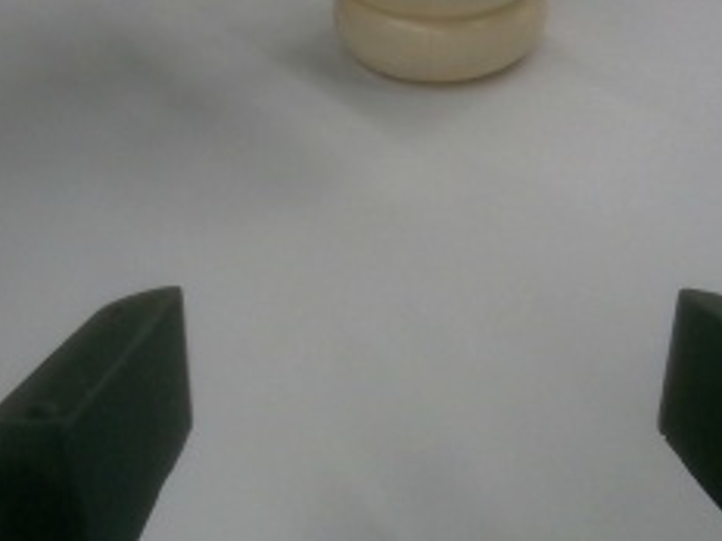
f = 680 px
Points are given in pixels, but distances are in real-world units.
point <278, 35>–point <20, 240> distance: 17.1 cm
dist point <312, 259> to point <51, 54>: 21.1 cm
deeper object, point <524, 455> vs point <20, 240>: point <20, 240>
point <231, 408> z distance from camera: 20.5 cm
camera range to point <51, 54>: 35.3 cm
